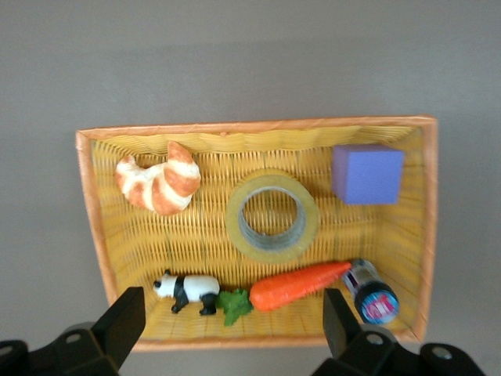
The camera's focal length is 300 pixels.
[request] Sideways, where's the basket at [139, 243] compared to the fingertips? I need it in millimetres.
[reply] Roughly 145 mm to the left.
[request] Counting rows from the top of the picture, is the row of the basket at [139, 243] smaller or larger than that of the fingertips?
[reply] The row number is smaller for the basket at [139, 243].
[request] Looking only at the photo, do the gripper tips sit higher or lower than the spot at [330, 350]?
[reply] The gripper tips are higher in the photo.
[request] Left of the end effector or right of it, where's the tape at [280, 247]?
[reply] For the tape at [280, 247], it's right.
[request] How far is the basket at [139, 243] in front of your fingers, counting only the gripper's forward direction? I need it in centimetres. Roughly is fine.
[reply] Around 25 cm forward.
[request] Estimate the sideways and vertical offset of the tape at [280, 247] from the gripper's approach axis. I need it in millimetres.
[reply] Move the gripper 45 mm to the right and 27 mm down.
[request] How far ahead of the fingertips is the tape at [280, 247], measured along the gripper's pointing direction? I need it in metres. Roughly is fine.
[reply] About 0.22 m along the axis.
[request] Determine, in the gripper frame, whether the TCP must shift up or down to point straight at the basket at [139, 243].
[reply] Shift down.
